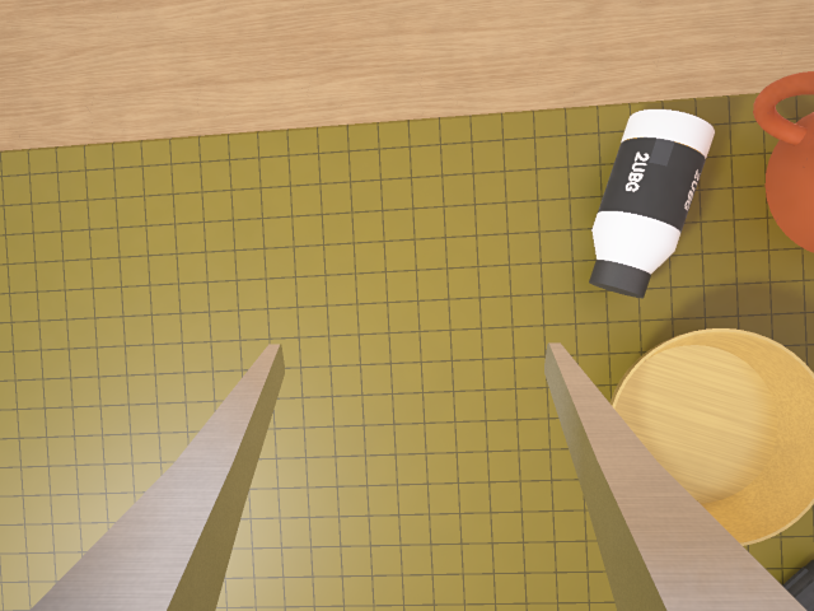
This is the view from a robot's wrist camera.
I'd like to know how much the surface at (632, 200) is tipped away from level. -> 32°
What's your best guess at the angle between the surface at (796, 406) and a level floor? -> 69°
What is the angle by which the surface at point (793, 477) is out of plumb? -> 19°
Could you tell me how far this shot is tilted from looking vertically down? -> 4°
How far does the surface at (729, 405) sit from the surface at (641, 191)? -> 13.7 cm
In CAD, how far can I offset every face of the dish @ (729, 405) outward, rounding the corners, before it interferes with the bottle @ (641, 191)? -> 2.5 cm
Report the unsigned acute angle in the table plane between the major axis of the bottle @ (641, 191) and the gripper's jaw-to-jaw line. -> 72°
